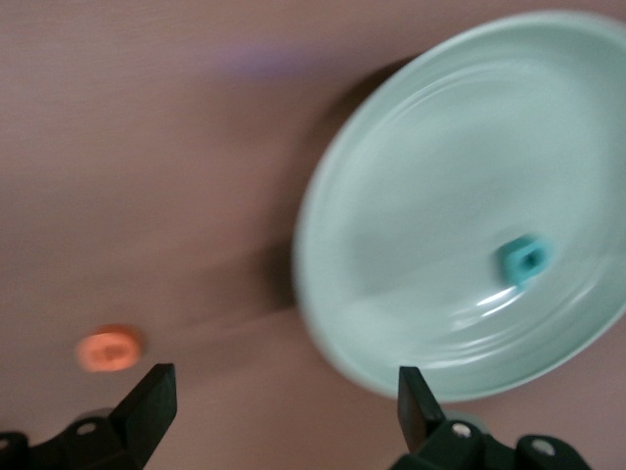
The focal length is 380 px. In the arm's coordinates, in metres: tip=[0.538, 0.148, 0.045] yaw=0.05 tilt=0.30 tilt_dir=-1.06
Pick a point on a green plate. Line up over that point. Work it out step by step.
Green plate: at (422, 196)
Going straight down, the gripper lands at: (282, 311)
Error right in the image ~ 0.072 m
Error up in the image ~ 0.063 m
Image right, in the arm's axes = (cos(yaw), sin(yaw)) = (cos(0.05), sin(0.05)) = (0.999, 0.050)
Image up, in the arm's axes = (-sin(yaw), cos(yaw)) = (-0.050, 0.999)
Move = error right * image right + error up * image up = 0.072 * (0.999, 0.050) + 0.063 * (-0.050, 0.999) = (0.069, 0.067) m
Target = tip + move = (0.538, 0.148) + (0.069, 0.067) = (0.607, 0.215) m
Distance to move = sqrt(0.069**2 + 0.067**2) = 0.096 m
Lined up before the move (within 0.02 m)? 0.096 >= 0.02, so no
